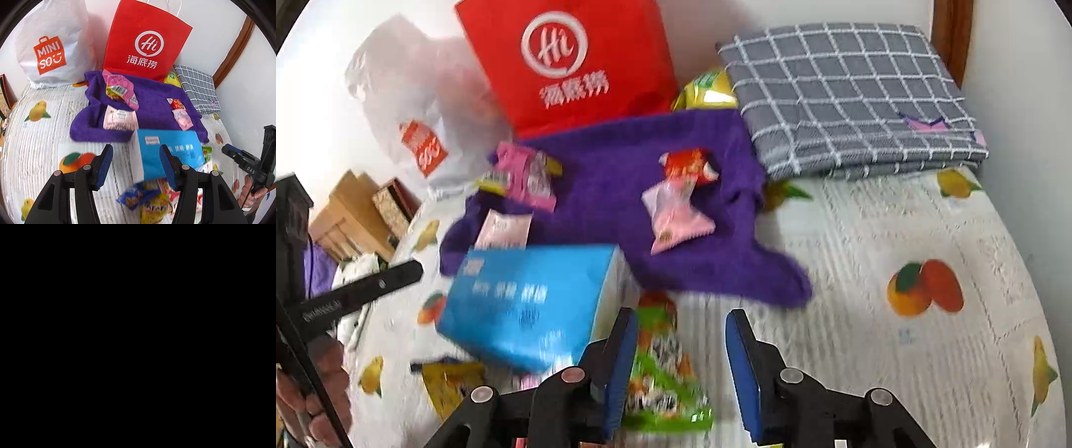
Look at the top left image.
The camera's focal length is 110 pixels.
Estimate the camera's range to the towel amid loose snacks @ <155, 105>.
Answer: Somewhere near 0.320 metres.
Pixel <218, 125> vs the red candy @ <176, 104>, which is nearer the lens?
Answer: The nearer one is the red candy @ <176, 104>.
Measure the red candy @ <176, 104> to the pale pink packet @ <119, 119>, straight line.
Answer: approx 0.206 metres
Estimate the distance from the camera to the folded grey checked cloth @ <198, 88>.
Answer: 0.439 metres, roughly.
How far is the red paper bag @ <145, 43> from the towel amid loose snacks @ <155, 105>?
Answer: The distance is about 0.189 metres.
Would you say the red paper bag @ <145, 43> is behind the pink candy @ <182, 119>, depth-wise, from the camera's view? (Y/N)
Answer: N
